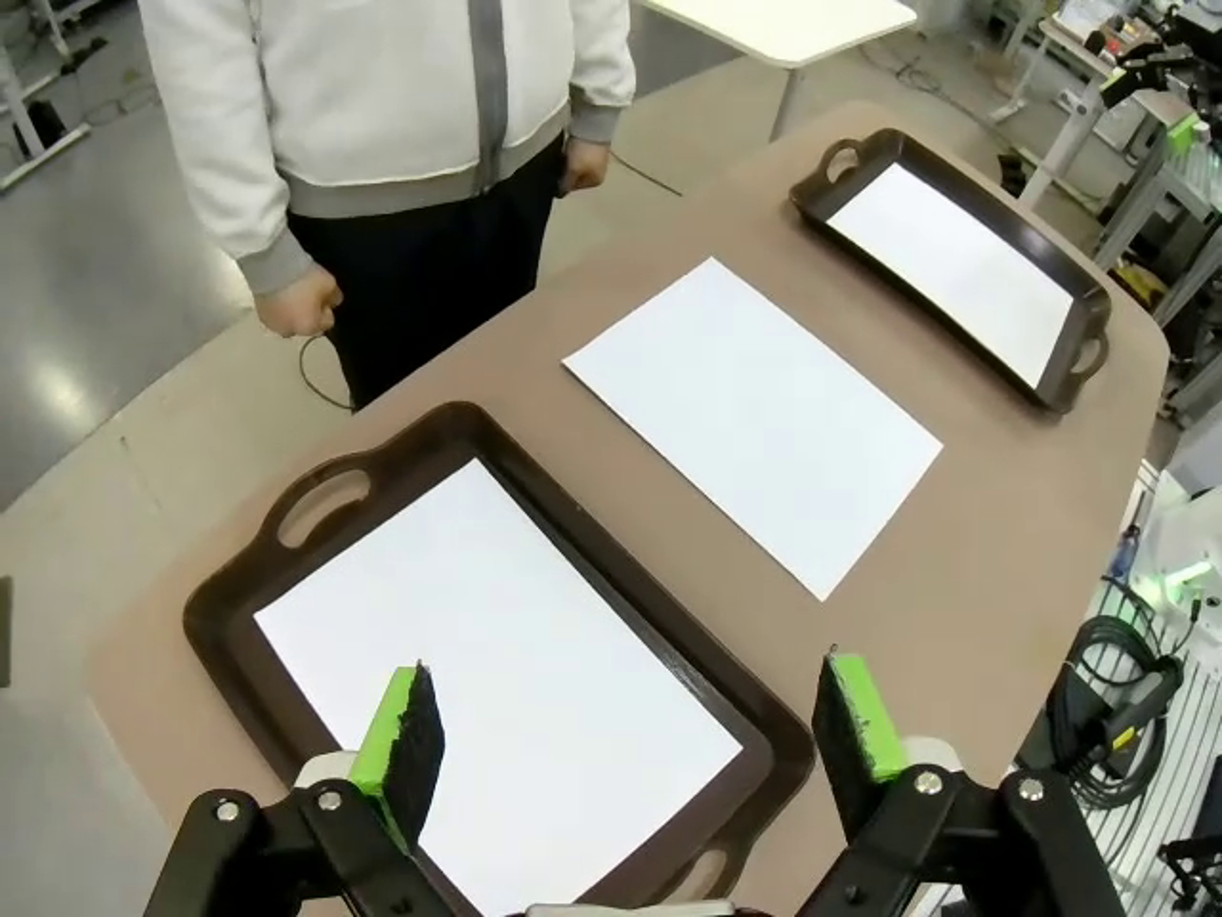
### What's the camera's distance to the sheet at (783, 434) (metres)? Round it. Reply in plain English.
The distance between the lens and the sheet at (783, 434) is 0.59 metres.

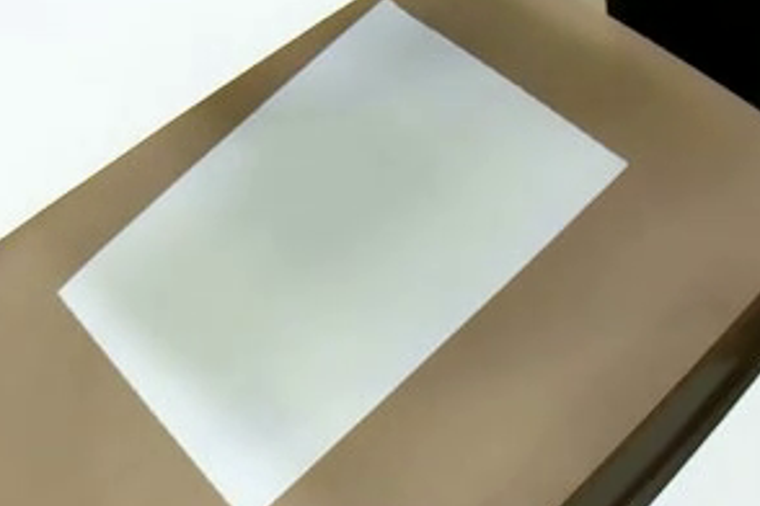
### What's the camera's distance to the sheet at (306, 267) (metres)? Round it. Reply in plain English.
The distance between the lens and the sheet at (306, 267) is 0.54 metres.

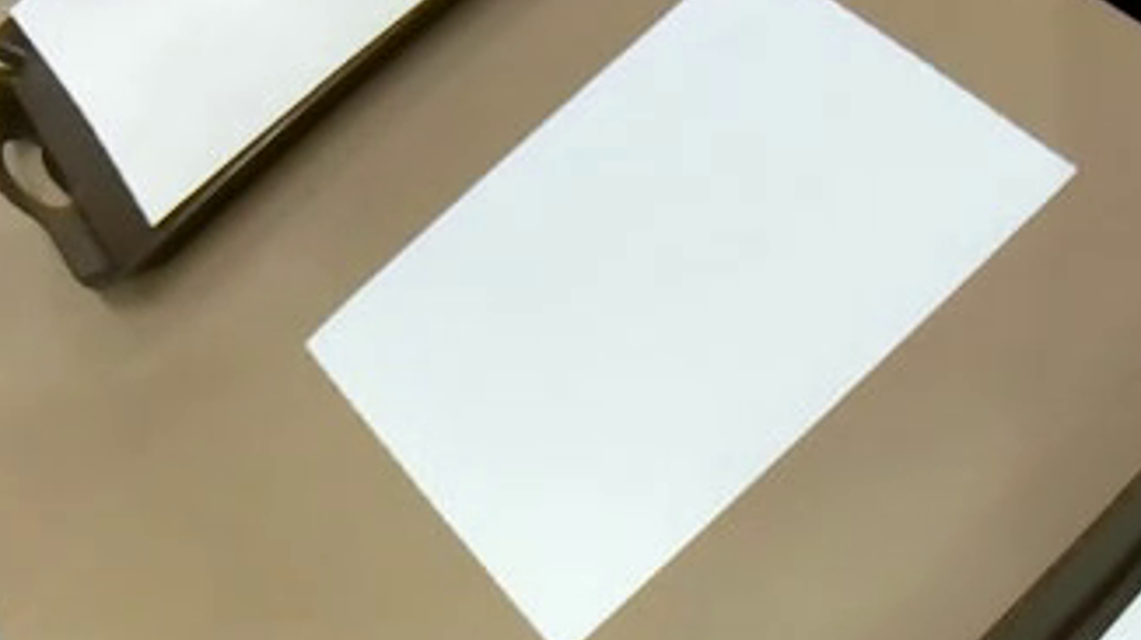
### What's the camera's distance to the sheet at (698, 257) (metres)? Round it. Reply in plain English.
The distance between the lens and the sheet at (698, 257) is 0.54 metres.

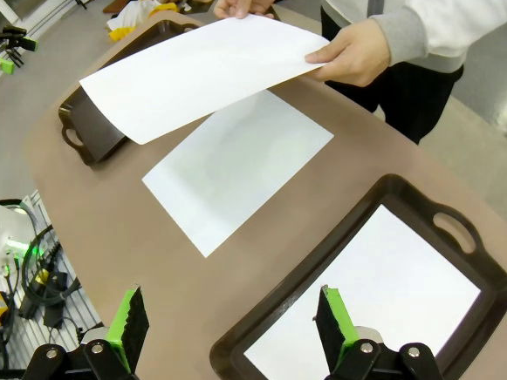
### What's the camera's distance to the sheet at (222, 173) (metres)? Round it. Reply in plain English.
The distance between the lens and the sheet at (222, 173) is 0.54 metres.

